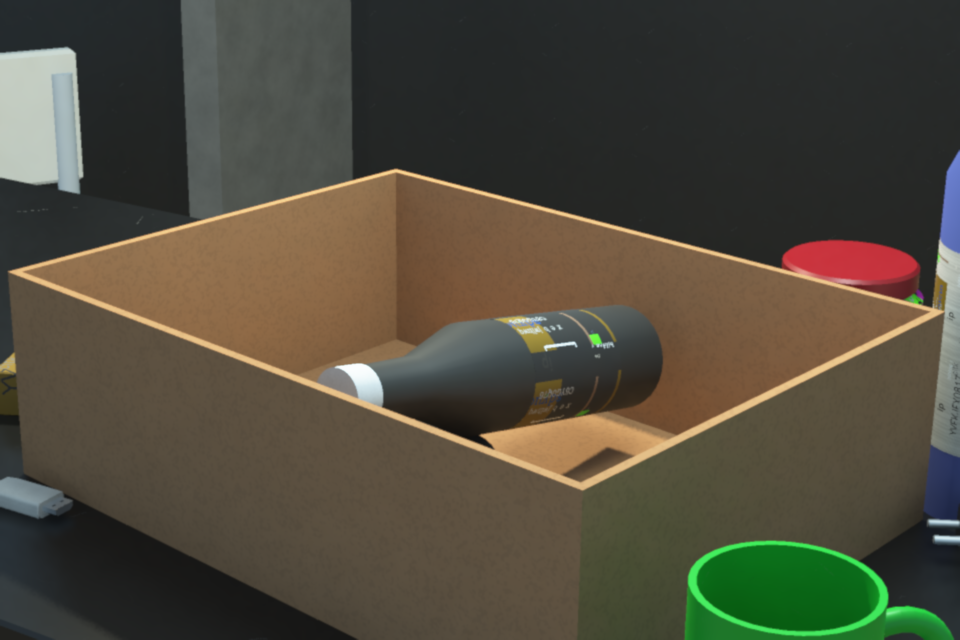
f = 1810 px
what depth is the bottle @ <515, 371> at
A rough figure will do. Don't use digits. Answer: thirty-seven inches
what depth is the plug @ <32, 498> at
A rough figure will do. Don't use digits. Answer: thirty-eight inches
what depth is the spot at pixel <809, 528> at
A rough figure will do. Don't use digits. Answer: thirty-five inches
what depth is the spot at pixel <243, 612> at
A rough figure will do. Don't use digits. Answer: thirty-four inches
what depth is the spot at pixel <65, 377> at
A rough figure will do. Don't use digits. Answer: thirty-eight inches
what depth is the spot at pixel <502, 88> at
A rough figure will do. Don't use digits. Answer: one hundred fifty-six inches
